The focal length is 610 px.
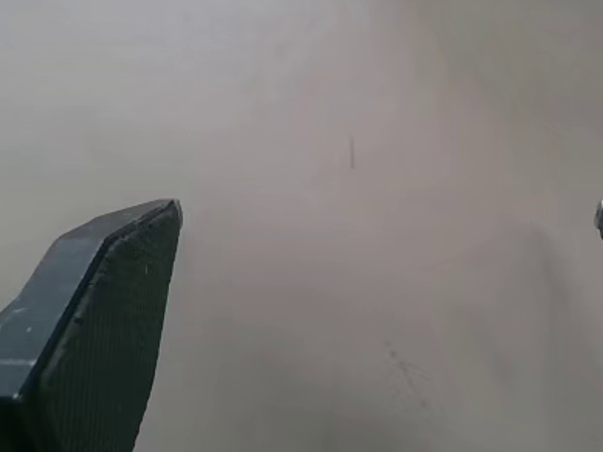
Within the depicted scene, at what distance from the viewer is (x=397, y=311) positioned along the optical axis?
0.110m

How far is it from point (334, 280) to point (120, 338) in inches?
1.86

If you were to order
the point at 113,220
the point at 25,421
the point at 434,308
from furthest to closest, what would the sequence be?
the point at 434,308, the point at 113,220, the point at 25,421

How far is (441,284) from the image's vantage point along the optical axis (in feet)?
0.370

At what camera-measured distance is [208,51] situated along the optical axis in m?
0.149

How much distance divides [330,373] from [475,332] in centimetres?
2.7

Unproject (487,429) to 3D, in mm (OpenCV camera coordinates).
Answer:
(30, 33, 98)

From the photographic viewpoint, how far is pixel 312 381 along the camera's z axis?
0.333 feet

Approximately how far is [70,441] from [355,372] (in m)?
0.052

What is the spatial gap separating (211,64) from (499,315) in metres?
0.088

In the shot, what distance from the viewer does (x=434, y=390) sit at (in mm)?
102

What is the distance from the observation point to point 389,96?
0.138 m

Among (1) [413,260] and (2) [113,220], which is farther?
(1) [413,260]

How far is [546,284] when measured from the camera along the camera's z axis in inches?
4.34

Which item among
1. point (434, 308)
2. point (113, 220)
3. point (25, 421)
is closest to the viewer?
point (25, 421)

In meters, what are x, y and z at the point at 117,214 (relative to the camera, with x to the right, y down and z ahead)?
(-0.026, -0.002, 0.089)

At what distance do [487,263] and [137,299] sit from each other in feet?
0.214

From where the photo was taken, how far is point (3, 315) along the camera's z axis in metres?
0.066

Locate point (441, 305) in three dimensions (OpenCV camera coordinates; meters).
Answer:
(0.025, 0.014, 0.111)

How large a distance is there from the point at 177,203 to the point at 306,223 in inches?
1.01

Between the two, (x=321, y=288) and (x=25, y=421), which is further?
(x=321, y=288)

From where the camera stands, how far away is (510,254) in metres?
0.114

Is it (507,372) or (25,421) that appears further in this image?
(507,372)
